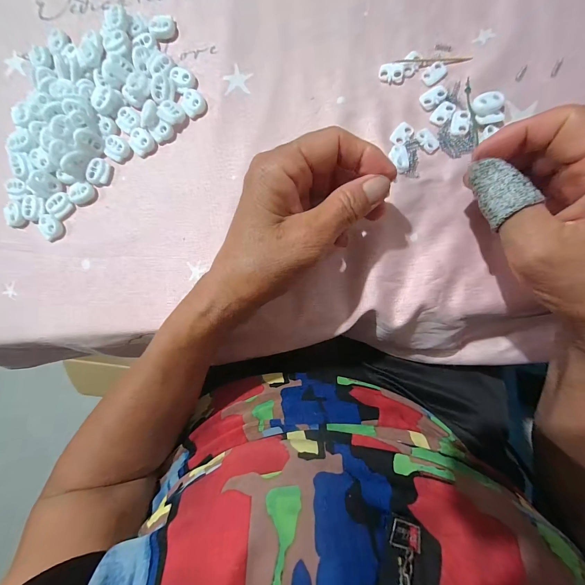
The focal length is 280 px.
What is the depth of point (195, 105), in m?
0.227
